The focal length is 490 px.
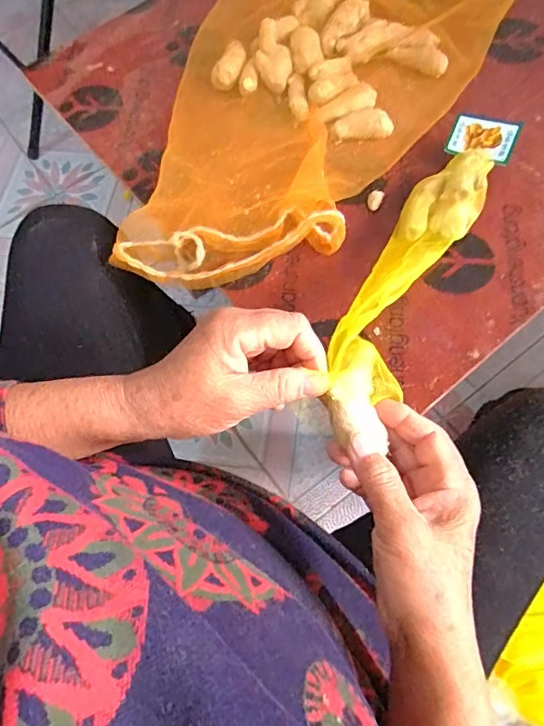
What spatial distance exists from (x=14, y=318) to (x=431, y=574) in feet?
1.451

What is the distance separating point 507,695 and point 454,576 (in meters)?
0.569

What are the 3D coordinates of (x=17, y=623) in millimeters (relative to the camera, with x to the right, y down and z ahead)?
(-78, 80, 151)

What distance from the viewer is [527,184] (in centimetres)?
48.8

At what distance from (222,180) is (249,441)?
51.8cm

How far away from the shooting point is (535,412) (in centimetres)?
40.4

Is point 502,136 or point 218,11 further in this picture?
point 218,11

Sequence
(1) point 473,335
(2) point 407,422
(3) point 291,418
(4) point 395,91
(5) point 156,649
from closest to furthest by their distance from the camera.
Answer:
(5) point 156,649 → (2) point 407,422 → (1) point 473,335 → (4) point 395,91 → (3) point 291,418

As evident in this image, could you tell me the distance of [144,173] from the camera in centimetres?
51.9

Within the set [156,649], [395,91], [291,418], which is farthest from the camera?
[291,418]

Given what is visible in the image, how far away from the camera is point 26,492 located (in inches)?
7.37

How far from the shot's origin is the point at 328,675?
0.204 meters

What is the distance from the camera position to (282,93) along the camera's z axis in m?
0.543

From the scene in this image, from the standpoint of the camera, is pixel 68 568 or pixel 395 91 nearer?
pixel 68 568

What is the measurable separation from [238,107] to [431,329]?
323mm

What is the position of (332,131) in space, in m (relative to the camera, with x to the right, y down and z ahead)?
(0.063, -0.241, 0.516)

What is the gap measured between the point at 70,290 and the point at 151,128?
0.202 meters

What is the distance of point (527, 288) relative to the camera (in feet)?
1.454

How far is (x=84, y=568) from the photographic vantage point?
0.172 metres

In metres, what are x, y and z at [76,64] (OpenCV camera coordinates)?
(-0.234, -0.358, 0.594)

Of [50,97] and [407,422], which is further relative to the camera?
[50,97]

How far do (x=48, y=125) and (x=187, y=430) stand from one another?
1141mm

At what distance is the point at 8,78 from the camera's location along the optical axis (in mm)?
1301
